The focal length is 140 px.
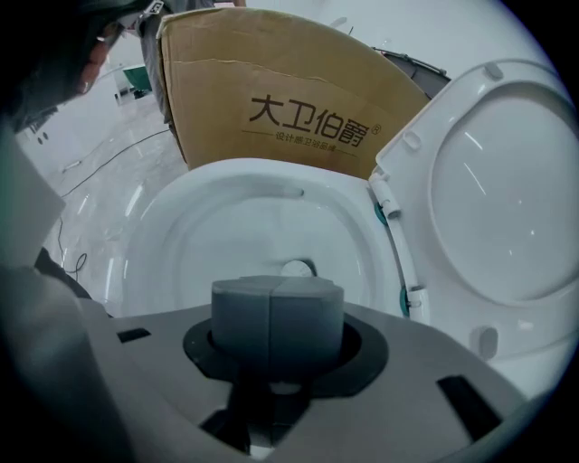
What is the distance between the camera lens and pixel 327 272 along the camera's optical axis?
30.1 cm

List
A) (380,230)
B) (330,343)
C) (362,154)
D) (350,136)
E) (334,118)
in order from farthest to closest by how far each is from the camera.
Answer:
(362,154) > (350,136) > (334,118) > (380,230) > (330,343)

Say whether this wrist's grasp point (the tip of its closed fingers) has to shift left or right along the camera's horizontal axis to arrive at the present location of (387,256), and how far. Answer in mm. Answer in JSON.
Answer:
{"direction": "right", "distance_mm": 174}

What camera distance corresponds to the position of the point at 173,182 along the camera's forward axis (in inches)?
6.14

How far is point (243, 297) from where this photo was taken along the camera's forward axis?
59mm

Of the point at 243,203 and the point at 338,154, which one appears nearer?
the point at 243,203

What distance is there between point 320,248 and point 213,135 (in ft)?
1.372

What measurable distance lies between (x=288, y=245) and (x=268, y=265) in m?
0.067

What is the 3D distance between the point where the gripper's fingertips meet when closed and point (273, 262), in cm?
21.6

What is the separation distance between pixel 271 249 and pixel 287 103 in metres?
0.356

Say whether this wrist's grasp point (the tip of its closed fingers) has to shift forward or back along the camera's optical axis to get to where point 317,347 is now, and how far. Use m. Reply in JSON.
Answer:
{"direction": "back", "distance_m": 0.050}

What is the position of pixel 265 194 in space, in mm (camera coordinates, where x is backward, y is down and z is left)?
(-255, -69, 47)

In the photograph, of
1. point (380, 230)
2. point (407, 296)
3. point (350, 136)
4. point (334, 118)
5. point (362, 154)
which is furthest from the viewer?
point (362, 154)

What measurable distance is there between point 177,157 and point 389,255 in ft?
3.389

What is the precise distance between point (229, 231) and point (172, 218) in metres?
0.106

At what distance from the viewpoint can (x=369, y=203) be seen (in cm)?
24.6

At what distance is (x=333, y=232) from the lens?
0.948 ft

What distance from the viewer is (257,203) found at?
0.260 m

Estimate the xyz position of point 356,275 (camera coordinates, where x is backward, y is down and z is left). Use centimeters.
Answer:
(-25.0, 8.9, -13.3)

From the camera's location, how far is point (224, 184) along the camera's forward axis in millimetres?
201

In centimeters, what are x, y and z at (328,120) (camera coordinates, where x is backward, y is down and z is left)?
(-30.4, -29.9, -10.5)

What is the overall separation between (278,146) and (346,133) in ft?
0.688

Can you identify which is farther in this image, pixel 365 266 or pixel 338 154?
pixel 338 154

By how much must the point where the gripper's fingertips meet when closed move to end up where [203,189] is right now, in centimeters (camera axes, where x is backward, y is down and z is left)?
(-7.3, -11.5, 12.3)

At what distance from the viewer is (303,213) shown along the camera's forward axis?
0.288 m

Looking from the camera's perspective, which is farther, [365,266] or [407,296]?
[365,266]

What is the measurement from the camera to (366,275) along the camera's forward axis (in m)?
0.230
